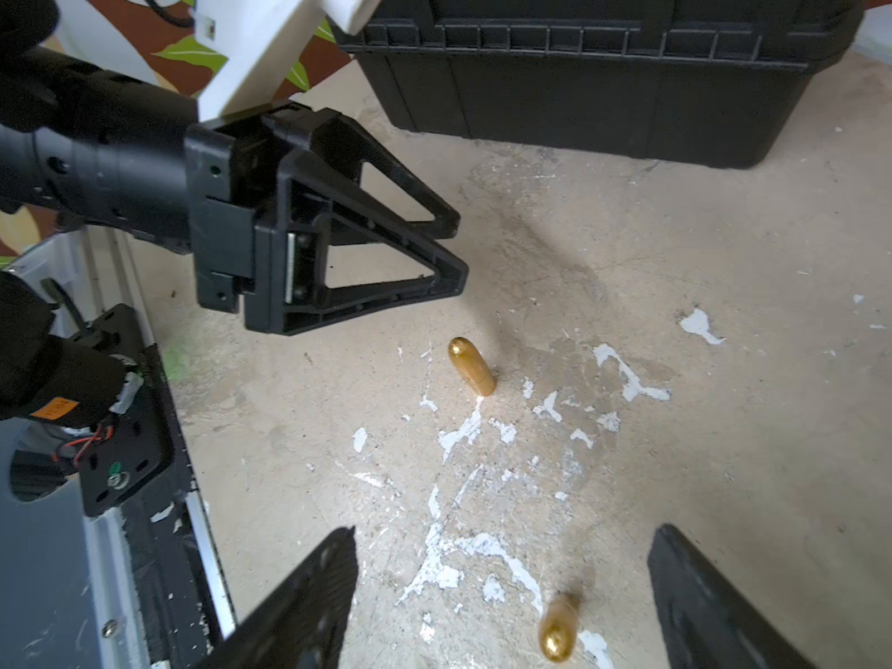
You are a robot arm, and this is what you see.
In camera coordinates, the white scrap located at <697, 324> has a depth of 29 centimetres.
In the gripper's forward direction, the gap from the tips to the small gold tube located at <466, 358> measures 14 centimetres.
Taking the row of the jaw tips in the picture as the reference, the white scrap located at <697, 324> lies above it.
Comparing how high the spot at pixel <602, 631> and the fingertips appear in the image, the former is lower.
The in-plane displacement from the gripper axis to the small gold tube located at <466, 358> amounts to 2 centimetres left and 3 centimetres down.
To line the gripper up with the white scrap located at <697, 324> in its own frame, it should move 15 centimetres right and 3 centimetres down.
